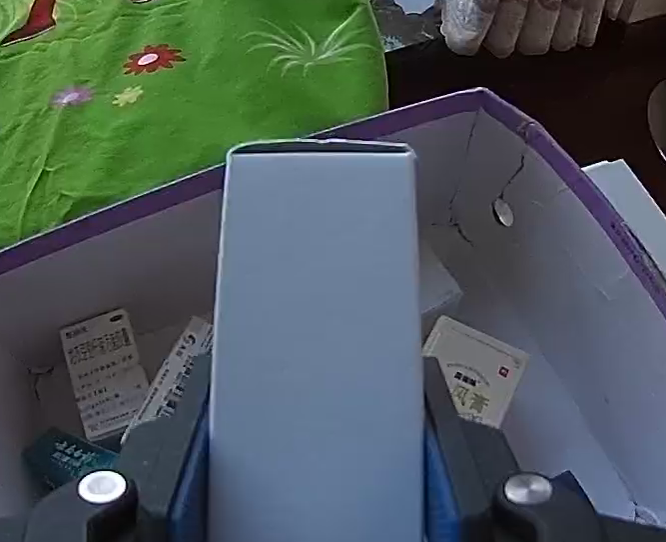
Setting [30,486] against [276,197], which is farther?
[30,486]

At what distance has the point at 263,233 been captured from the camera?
108 millimetres

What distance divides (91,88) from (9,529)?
30.3 cm

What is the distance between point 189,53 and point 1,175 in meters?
0.130

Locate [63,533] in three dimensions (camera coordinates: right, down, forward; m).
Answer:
(-0.034, 0.035, 0.069)

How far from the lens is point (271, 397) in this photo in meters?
0.099

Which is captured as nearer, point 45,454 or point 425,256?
point 45,454

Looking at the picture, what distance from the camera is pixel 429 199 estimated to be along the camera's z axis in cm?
36.8

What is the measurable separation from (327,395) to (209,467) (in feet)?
0.074

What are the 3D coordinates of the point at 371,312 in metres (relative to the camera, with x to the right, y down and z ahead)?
(0.007, 0.007, 0.103)

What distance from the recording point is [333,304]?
10.3 cm

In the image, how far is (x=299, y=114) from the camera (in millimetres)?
306

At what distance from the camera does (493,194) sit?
13.66 inches

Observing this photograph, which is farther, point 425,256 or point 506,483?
point 425,256

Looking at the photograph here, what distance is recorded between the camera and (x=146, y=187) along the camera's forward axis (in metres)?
0.282

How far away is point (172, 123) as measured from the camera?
303 millimetres

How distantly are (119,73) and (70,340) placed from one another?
0.155 m

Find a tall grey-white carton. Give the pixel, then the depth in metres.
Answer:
[315,370], 0.100 metres
